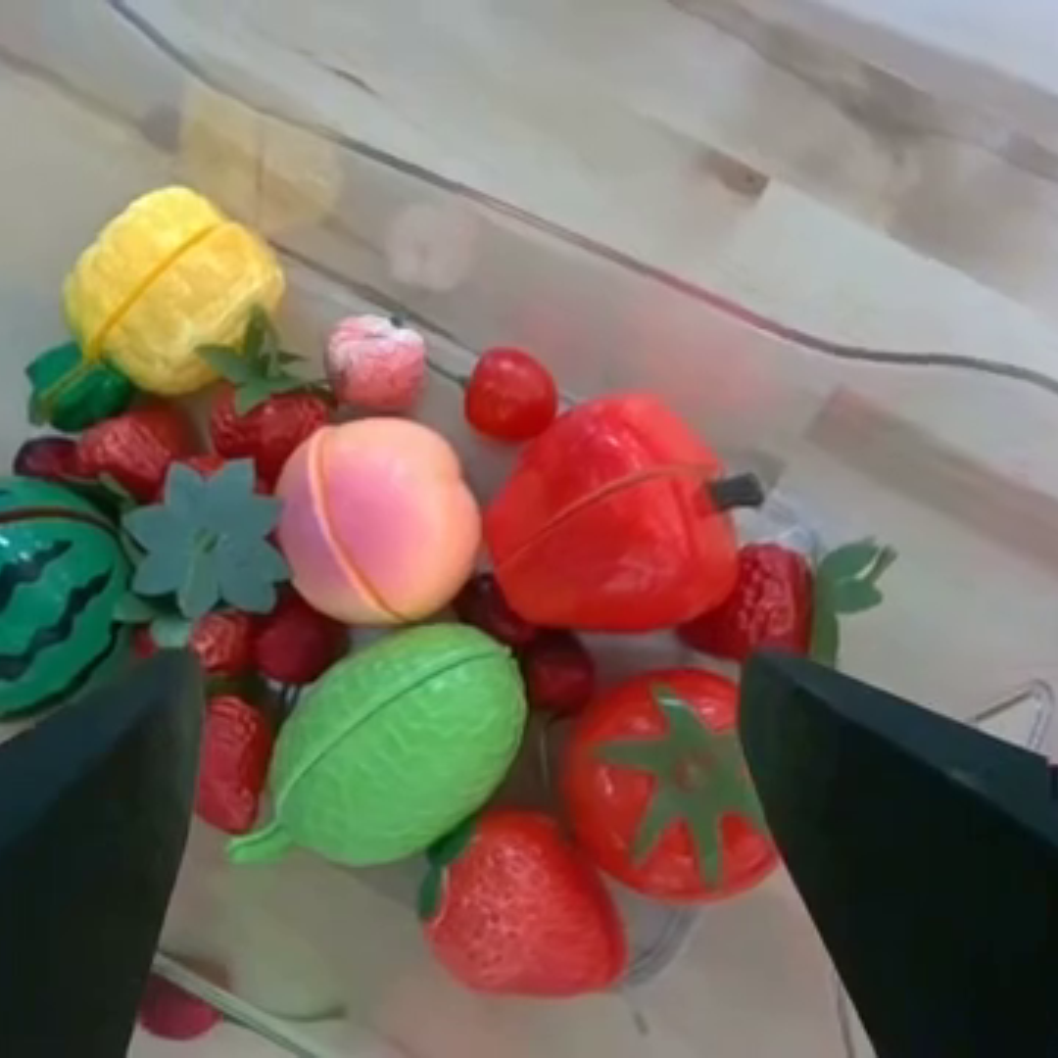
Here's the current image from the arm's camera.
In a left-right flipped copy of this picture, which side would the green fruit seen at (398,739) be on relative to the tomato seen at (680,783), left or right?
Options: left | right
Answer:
right
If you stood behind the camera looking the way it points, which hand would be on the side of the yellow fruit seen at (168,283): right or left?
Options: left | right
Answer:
left
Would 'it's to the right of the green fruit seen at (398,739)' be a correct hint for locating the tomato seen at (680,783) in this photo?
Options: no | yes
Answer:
yes
